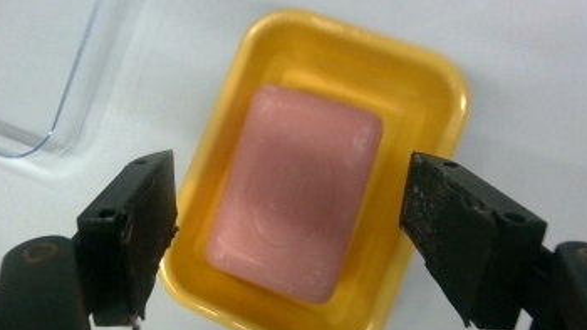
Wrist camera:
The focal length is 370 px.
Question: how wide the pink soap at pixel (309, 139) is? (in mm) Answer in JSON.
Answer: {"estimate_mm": 49}

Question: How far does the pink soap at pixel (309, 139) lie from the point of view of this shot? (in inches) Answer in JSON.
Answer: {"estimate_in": 5.4}

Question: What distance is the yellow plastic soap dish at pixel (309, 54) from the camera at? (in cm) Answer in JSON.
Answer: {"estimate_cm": 16.1}

